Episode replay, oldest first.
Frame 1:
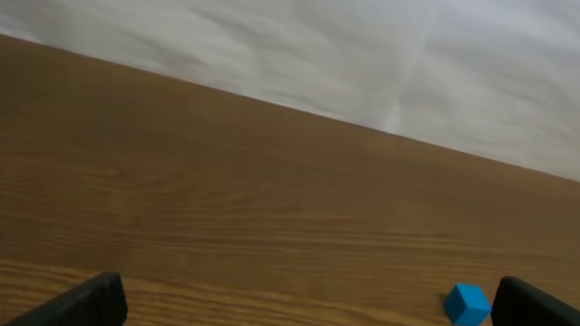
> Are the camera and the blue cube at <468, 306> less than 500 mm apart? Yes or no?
Yes.
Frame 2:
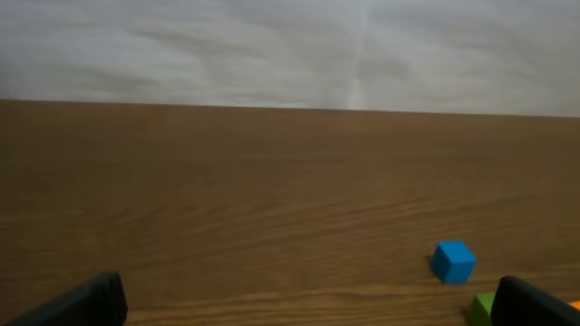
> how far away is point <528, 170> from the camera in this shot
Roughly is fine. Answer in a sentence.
It's about 558 mm away.
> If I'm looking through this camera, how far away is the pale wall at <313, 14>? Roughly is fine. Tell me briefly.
585 mm or so.
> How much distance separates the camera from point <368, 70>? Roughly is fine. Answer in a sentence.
Point <368, 70> sits about 649 mm away.
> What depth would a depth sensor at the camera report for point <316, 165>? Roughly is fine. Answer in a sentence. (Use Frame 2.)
That's 505 mm.
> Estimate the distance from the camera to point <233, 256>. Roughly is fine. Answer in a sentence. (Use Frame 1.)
The depth is 339 mm.
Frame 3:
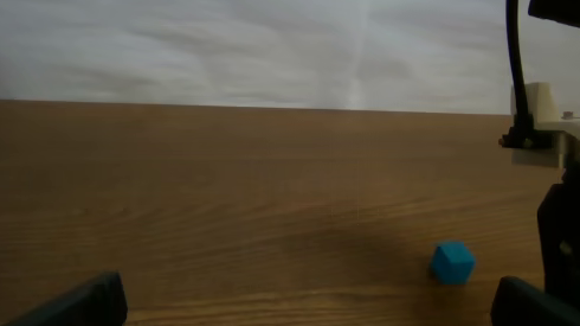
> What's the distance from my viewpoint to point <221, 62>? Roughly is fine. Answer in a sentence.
It's roughly 601 mm from the lens.
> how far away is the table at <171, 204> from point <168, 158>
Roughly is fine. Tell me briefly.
Approximately 94 mm.
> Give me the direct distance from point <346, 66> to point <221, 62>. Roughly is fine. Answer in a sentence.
That's roughly 204 mm.
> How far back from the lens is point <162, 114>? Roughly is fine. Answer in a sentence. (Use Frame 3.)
The camera is 585 mm from point <162, 114>.
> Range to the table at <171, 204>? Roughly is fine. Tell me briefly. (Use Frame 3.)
Looks like 406 mm.
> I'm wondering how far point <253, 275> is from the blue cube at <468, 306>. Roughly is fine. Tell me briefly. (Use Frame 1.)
Approximately 191 mm.
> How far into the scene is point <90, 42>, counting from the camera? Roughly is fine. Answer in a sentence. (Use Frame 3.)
It's about 554 mm away.
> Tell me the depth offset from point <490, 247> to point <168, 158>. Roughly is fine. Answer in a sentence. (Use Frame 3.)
Point <168, 158> sits 84 mm further back.
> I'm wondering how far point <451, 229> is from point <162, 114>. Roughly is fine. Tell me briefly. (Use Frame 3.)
About 432 mm apart.
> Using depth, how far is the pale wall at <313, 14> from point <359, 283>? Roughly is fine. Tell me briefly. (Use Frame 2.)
Estimated: 417 mm.
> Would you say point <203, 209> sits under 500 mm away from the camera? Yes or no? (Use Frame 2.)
Yes.
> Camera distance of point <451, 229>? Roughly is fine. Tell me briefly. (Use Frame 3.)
Approximately 416 mm.
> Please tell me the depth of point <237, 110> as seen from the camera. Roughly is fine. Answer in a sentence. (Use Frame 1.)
It's 577 mm away.
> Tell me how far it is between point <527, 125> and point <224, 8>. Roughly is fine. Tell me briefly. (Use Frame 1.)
Best guess: 568 mm.
